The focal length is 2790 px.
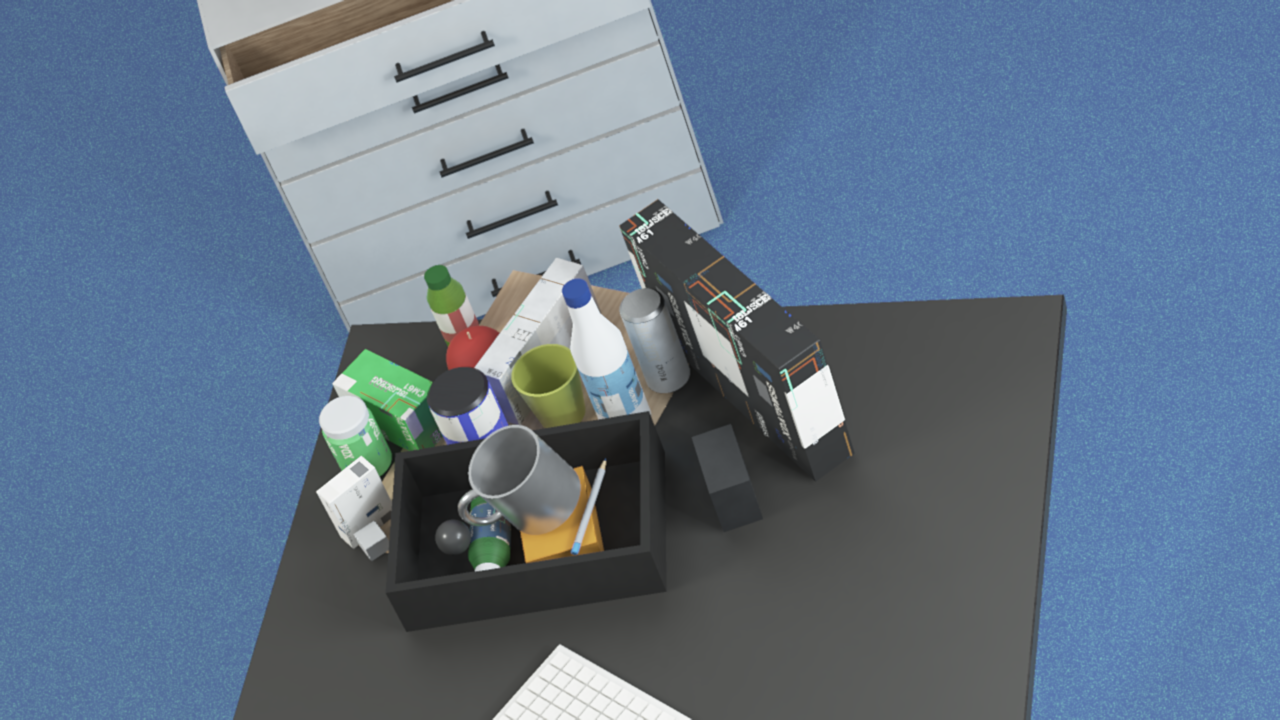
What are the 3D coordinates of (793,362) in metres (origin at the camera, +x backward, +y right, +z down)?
(-2.984, 0.164, 0.003)

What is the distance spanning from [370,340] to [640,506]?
1.569 ft

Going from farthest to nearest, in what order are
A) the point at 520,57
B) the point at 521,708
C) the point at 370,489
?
the point at 520,57 → the point at 370,489 → the point at 521,708

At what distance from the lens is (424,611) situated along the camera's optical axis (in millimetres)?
3095

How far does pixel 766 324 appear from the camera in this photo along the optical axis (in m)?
3.022

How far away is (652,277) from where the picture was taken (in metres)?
3.190

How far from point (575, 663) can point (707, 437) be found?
29.6cm

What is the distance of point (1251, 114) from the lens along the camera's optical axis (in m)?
4.479

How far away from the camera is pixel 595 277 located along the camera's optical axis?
15.115 feet

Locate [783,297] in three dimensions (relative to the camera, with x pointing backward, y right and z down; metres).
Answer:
(-4.472, 0.230, -0.100)

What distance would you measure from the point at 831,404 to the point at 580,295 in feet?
0.987

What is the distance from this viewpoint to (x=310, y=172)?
4.311 meters

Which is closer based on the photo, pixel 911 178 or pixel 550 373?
pixel 550 373

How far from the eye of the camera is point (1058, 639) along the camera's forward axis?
12.839ft

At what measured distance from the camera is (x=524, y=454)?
312.4 centimetres

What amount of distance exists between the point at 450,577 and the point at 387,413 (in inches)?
10.96

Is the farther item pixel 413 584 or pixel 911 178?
pixel 911 178
